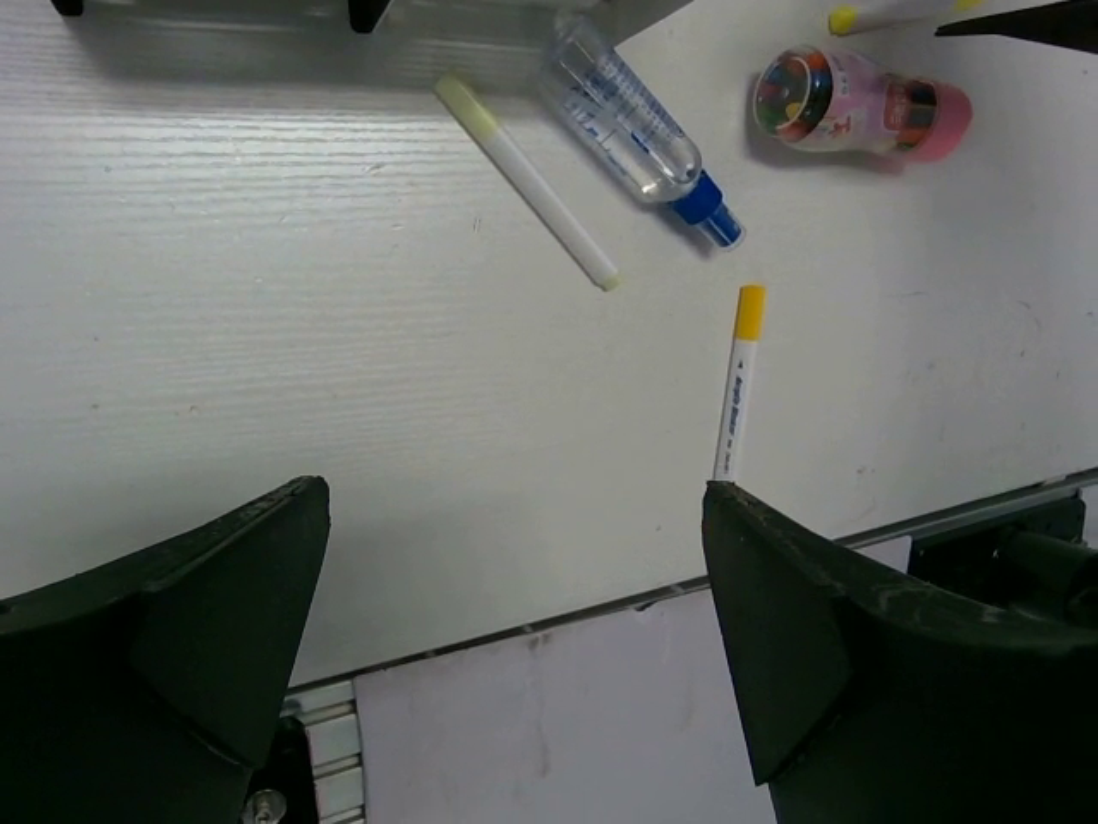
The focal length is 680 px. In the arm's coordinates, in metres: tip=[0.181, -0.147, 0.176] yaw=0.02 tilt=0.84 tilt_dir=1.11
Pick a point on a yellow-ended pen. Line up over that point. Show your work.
Yellow-ended pen: pixel (752, 296)
Where the gripper would land: (355, 401)
Error right in the picture ~ 0.214 m
Error up in the picture ~ 0.047 m
Picture right, in the arm's axes = (cos(yaw), sin(yaw)) = (cos(0.02), sin(0.02)) = (1.000, 0.020)
Picture up, in the arm's axes = (-sin(yaw), cos(yaw)) = (-0.020, 1.000)
Move = error right * picture right + error up * picture up = 0.214 * (1.000, 0.020) + 0.047 * (-0.020, 1.000) = (0.213, 0.051) m
Goal = tip + move = (0.181, -0.147) + (0.213, 0.051) = (0.394, -0.096) m
Distance to move = sqrt(0.213**2 + 0.051**2) = 0.219 m
Lined up before moving (within 0.02 m)? 0.219 >= 0.02, so no
